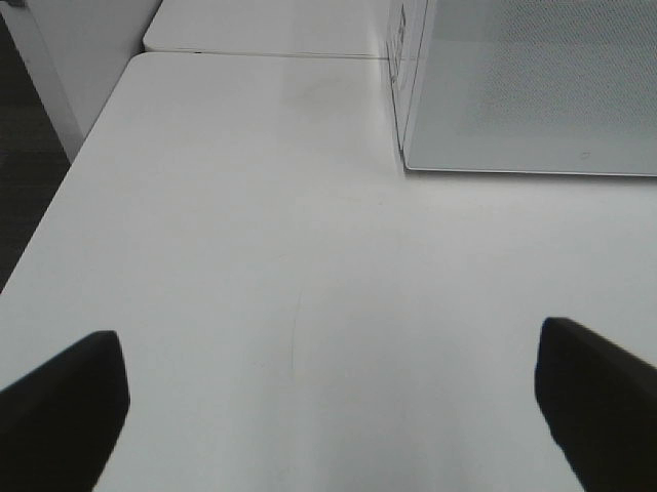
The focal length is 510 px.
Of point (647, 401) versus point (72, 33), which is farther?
point (72, 33)

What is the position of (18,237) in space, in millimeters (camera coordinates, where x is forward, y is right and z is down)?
(1389, -835, 37)

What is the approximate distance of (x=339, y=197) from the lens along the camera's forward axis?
51.5 centimetres

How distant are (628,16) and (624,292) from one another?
22.7cm

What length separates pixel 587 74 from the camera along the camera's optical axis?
441 mm

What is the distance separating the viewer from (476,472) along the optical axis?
33.8 cm

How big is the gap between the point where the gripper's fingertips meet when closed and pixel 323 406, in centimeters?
26.4

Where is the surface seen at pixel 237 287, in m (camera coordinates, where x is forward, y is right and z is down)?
(0.436, -0.077, 0.055)

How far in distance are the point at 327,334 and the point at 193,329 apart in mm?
108

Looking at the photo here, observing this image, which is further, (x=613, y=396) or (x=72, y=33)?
(x=72, y=33)

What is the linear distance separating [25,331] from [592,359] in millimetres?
424

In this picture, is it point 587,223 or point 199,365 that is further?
point 587,223

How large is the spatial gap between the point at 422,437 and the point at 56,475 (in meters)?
0.30

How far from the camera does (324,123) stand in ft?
1.97

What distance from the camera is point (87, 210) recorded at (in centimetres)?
49.6

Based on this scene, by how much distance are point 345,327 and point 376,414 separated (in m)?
0.07

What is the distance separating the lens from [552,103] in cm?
46.4

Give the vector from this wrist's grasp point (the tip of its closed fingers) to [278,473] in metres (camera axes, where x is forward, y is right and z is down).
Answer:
(0.213, -0.031, 0.131)

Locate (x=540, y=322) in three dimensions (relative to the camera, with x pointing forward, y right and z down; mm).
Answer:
(420, 176, 81)

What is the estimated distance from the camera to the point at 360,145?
0.57m

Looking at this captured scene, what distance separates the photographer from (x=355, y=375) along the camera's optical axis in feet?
1.25

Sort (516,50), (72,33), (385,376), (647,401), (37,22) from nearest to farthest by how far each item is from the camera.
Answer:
(647,401) → (385,376) → (516,50) → (37,22) → (72,33)

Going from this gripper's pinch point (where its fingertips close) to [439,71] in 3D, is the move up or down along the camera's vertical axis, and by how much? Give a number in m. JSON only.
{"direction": "up", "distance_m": 0.162}

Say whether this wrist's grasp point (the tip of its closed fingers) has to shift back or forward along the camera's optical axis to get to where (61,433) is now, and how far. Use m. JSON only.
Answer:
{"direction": "back", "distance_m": 0.027}

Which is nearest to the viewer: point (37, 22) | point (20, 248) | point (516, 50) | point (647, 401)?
point (647, 401)

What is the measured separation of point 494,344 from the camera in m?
0.40

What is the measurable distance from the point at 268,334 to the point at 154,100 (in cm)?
36.3
